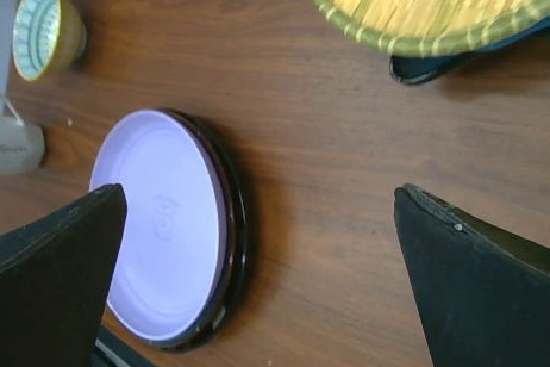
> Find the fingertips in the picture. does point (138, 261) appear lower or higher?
lower
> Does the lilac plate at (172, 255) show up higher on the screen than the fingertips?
no
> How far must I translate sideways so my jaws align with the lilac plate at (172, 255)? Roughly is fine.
left by 8 cm
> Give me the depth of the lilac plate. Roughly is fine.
43 cm
